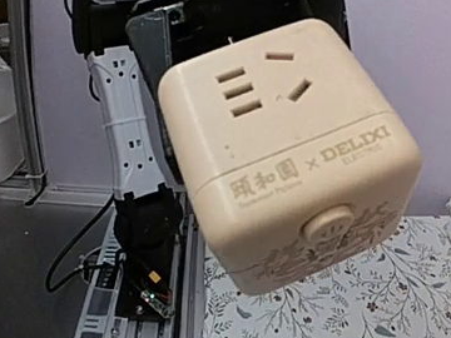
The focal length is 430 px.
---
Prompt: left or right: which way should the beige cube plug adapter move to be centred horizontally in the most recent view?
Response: left

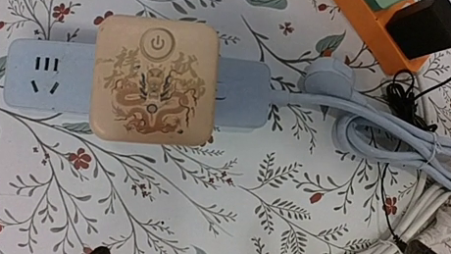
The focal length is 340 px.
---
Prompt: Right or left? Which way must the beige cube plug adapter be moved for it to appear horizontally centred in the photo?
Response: right

